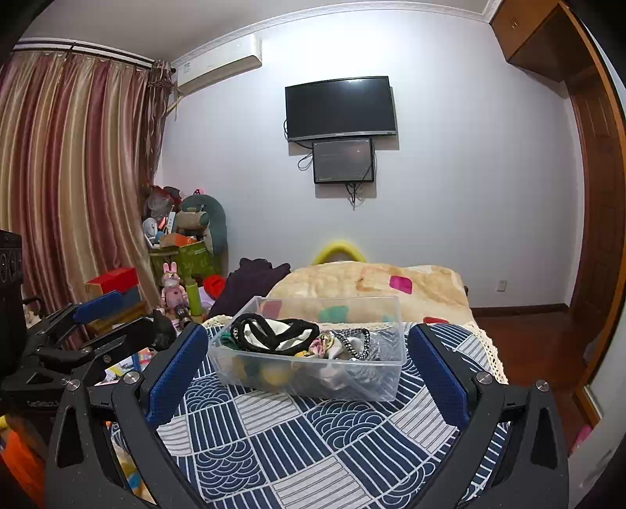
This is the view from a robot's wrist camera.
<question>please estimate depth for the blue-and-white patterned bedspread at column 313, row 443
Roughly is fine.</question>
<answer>0.2 m</answer>
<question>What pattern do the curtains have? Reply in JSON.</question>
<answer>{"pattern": "vertical stripes"}</answer>
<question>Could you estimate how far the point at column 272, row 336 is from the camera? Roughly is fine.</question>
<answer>0.3 m</answer>
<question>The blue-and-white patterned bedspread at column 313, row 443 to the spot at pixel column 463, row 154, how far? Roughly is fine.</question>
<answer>1.8 m</answer>
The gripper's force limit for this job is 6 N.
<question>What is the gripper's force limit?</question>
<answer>The gripper's force limit is 6 N.</answer>
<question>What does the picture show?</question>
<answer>A bedroom seen past robot gripper jaws, with a clear plastic bin of items on a bed, a screen on the wall and curtains on the left.</answer>
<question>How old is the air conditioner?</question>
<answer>Can't tell from a photo.</answer>
